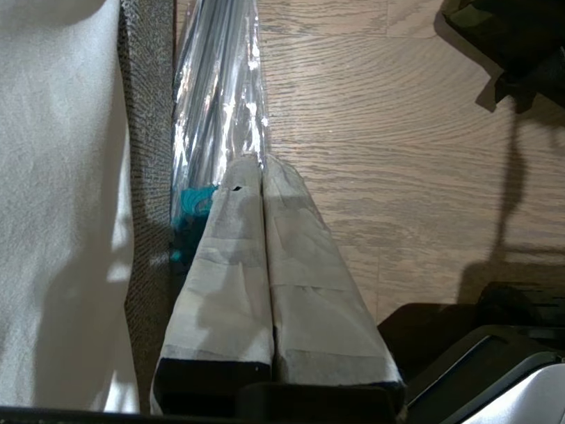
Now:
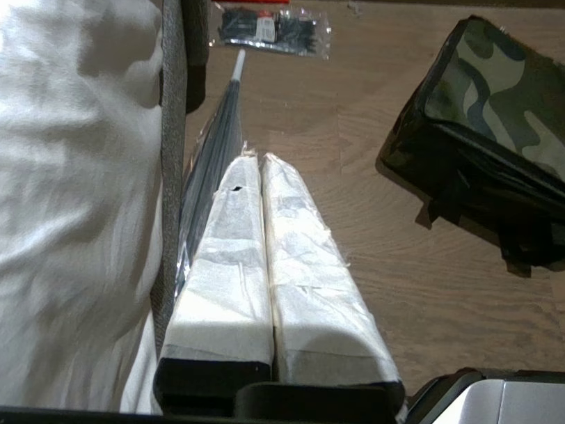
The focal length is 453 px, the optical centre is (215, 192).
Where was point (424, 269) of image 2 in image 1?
[477, 162]
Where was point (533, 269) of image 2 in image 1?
out of view
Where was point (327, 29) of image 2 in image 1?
out of view
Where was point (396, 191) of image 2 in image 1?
[456, 61]
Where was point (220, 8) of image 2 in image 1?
out of view
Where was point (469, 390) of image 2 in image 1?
[537, 374]
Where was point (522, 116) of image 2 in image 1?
out of view
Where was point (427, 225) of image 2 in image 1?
[490, 107]
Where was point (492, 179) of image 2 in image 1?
out of view
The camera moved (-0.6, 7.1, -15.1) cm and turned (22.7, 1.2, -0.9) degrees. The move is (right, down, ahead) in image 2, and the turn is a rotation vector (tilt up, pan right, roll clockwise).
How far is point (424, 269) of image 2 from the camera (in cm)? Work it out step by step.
Match in image 1: (477, 162)
Lens distortion: small
With the camera's turn undone = (477, 162) rotated by (-22.7, -1.2, 0.9) degrees = (478, 351)
Disparity in y = 351 - 269 = 82 px
Pixels from centre = 351 - 192 = 159 px
Depth = (focal length * move down - pixels from centre * move ahead) / disparity = (453 * 7.1 - 159 * (-15.1)) / 82 = (3216.3 - (-2400.9)) / 82 = 5617.2 / 82 = 68.5 cm
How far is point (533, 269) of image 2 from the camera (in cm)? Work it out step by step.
Match in image 1: out of view, so can't triangulate
Estimated depth ~ 68.6 cm
